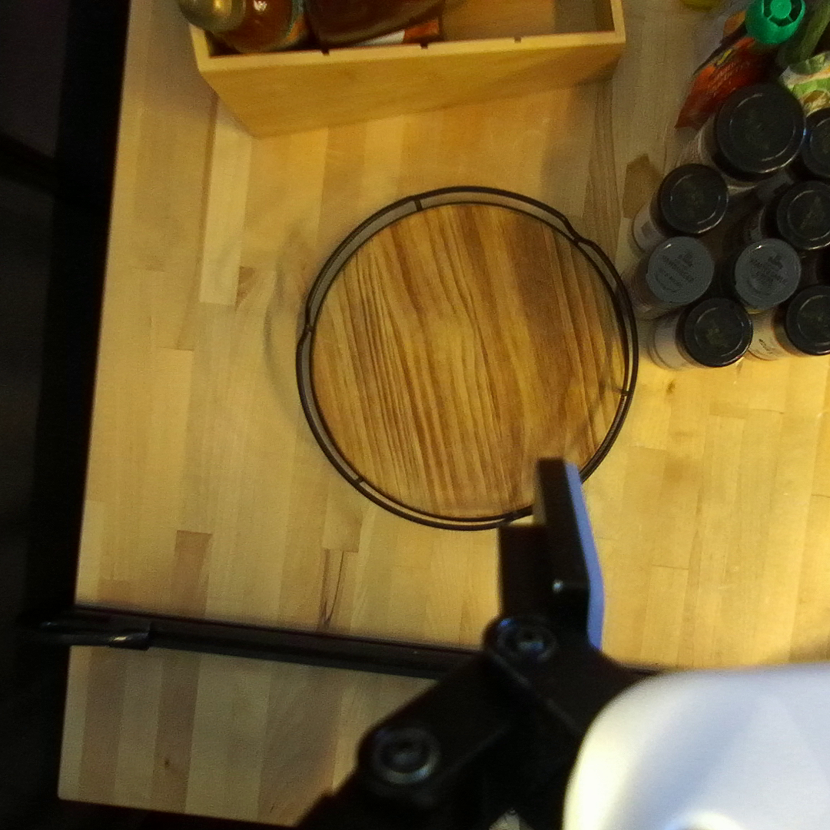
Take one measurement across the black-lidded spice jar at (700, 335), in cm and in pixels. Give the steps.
Real span: about 3.9 cm
Endpoints: (698, 303), (702, 366)
Span in pixels = sqrt((702 - 698)^2 + (366 - 303)^2) = 63 px
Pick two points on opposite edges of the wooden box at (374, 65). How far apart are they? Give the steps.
Real span: about 26.9 cm
Endpoints: (208, 83), (624, 40)
Span in pixels = sqrt((624 - 208)^2 + (83 - 40)^2) = 418 px
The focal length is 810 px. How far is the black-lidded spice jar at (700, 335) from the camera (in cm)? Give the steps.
Depth = focal length * real span / span in pixels = 810 * 3.9 / 63 = 50.1 cm
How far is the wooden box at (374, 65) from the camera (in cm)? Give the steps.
Depth = focal length * real span / span in pixels = 810 * 26.9 / 418 = 52.1 cm
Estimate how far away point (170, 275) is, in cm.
61.2
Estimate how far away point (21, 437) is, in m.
0.766
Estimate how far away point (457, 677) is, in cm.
10.6
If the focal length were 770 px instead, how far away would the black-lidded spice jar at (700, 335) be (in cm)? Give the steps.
Depth = focal length * real span / span in pixels = 770 * 3.9 / 63 = 47.7 cm
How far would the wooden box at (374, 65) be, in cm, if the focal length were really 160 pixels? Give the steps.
Depth = focal length * real span / span in pixels = 160 * 26.9 / 418 = 10.3 cm
